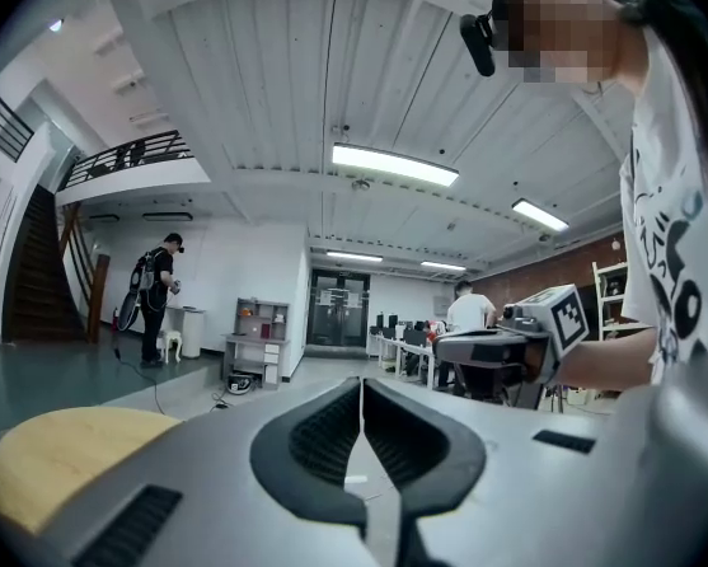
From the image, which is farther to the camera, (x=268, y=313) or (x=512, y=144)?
(x=268, y=313)

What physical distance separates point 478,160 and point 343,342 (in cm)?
439.6

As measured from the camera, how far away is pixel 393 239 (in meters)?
4.00

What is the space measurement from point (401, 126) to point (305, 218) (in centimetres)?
230.9

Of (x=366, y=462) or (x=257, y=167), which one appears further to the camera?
(x=257, y=167)

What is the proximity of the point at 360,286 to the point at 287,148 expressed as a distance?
11.684ft

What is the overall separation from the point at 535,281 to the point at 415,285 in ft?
9.52

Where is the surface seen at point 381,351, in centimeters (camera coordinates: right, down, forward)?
(68.9, 169.2, 455.0)

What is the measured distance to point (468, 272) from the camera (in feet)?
15.67

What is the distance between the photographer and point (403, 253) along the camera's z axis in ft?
14.46

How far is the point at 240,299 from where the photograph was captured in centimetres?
292.5

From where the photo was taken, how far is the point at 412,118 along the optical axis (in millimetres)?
1392

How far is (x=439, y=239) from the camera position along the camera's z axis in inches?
148.39

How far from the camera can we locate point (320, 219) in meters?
3.37

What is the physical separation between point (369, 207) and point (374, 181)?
621mm

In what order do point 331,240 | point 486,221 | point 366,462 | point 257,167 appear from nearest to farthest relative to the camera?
point 366,462 → point 257,167 → point 486,221 → point 331,240

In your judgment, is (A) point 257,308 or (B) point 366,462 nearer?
(B) point 366,462

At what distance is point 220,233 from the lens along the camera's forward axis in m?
3.11

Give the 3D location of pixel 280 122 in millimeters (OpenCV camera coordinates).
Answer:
(-736, -1594, 1502)

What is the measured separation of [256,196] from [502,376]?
3364 millimetres

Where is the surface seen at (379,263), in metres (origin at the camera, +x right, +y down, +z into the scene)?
(0.623, -0.486, 4.643)

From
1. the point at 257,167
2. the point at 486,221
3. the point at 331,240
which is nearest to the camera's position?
the point at 257,167

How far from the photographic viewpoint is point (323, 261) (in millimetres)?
4736
